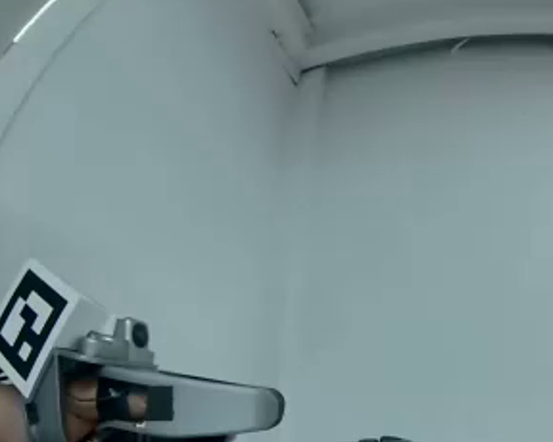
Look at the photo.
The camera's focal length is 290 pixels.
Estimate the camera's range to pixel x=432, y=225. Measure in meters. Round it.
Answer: 0.93m
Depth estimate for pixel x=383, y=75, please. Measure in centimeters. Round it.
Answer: 143cm
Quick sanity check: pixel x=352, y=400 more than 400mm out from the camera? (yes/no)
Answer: Yes
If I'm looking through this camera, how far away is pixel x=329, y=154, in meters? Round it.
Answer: 1.33m
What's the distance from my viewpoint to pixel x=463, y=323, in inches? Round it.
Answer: 29in
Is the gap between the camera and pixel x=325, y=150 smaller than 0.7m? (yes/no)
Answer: No
